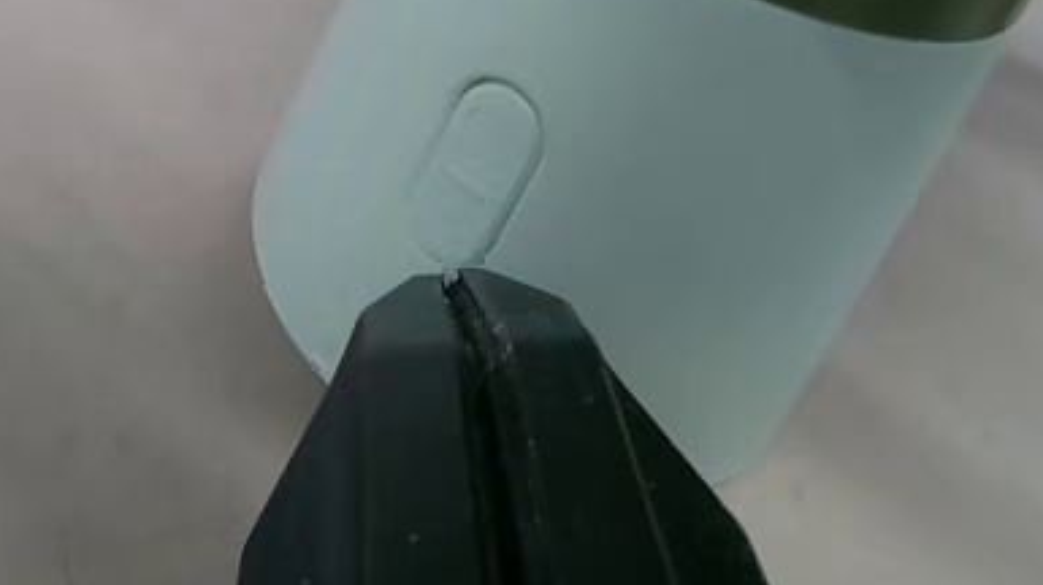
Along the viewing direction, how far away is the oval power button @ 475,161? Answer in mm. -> The oval power button @ 475,161 sits about 104 millimetres away.
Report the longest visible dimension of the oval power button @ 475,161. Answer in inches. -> Roughly 0.8 inches at its longest.
